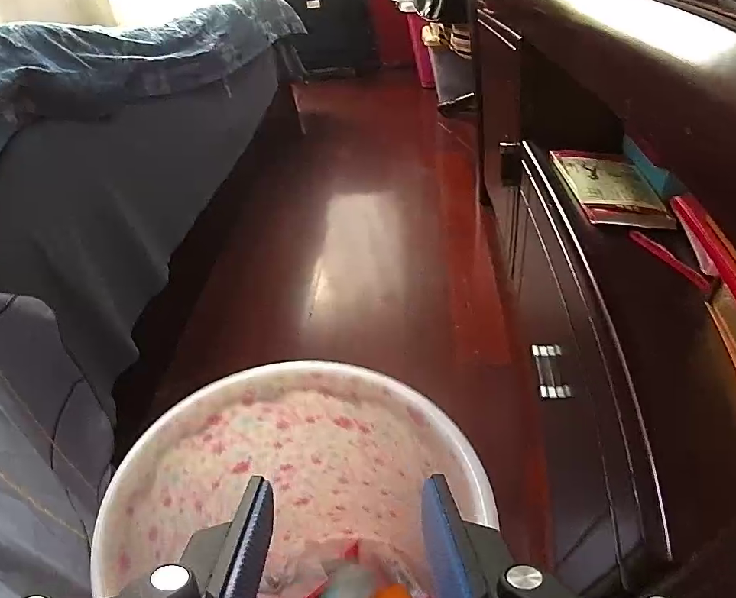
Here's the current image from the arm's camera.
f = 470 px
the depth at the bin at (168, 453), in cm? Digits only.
26.2

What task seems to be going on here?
Putting something into or taking it out of a round container

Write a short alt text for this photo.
A gripper hovers over a round, white-rimmed container in a room with a glossy reddish-brown floor and dark wooden furniture.

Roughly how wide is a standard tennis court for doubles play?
A doubles tennis court is about 11 metres (36 feet) wide.

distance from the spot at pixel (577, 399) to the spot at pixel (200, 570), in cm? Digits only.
45.0

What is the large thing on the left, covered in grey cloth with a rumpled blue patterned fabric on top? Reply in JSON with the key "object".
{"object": "bed"}

